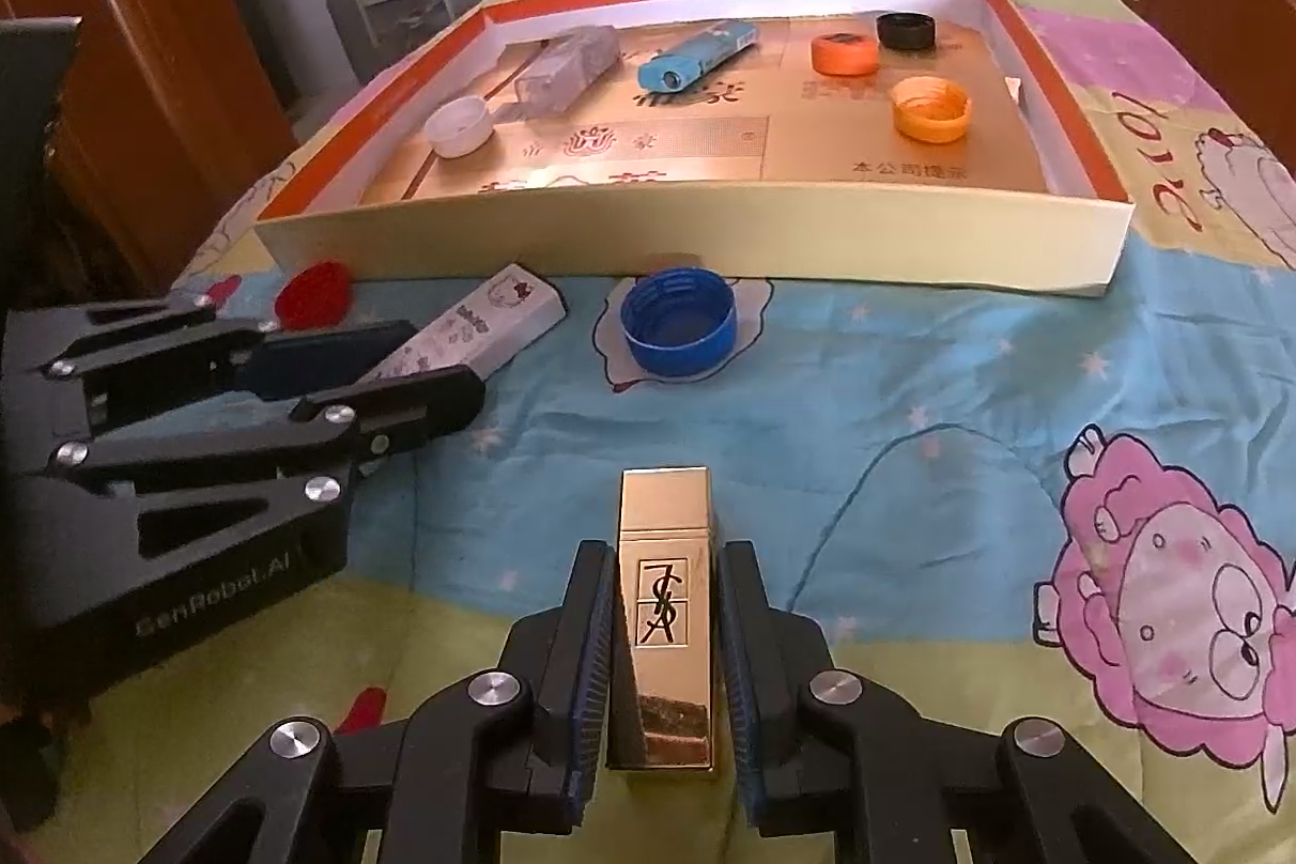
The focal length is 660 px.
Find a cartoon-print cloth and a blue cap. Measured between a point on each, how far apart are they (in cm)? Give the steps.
Cartoon-print cloth: at (1161, 514), depth ≈ 11.8 cm
Blue cap: at (680, 317), depth ≈ 17.5 cm
Difference across the image ≈ 11.9 cm
Depth difference = 17.5 − 11.8 = 5.7 cm
Straight-line distance = √(difference across the image² + depth difference²) = √(11.9² + 5.7²) = 13.2 cm
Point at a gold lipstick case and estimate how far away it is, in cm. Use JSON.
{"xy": [662, 716], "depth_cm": 9.6}
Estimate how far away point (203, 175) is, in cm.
28.4
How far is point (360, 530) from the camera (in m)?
0.155
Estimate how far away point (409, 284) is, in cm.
21.7
